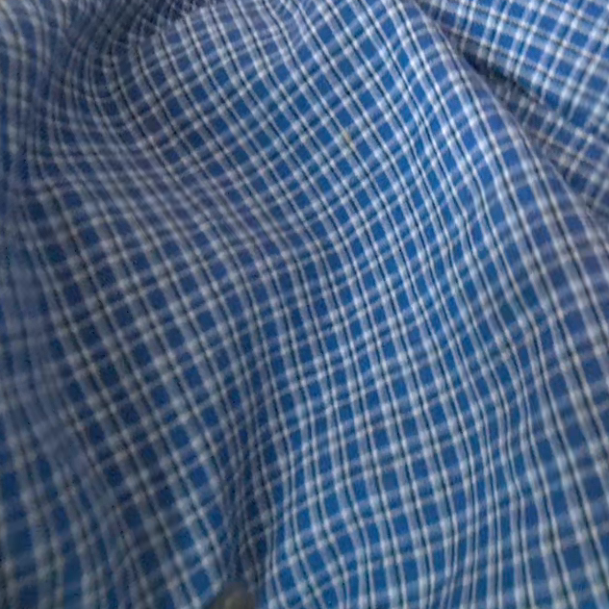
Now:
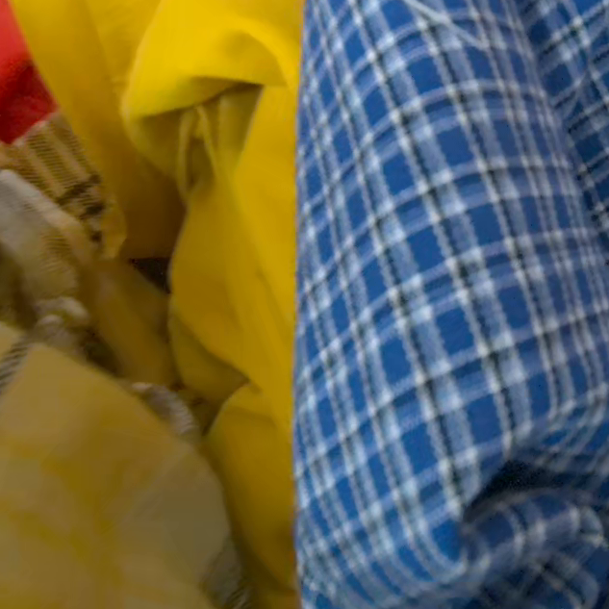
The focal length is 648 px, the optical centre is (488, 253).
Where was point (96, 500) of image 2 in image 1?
out of view
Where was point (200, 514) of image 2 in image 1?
out of view
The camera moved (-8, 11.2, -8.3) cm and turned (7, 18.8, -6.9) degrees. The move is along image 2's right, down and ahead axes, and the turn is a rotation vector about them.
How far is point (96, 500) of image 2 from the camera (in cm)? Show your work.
Same point in image 1: out of view, so can't triangulate
Estimated depth: about 11.3 cm
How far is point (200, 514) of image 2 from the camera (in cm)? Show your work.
Same point in image 1: out of view, so can't triangulate
Estimated depth: about 13.8 cm
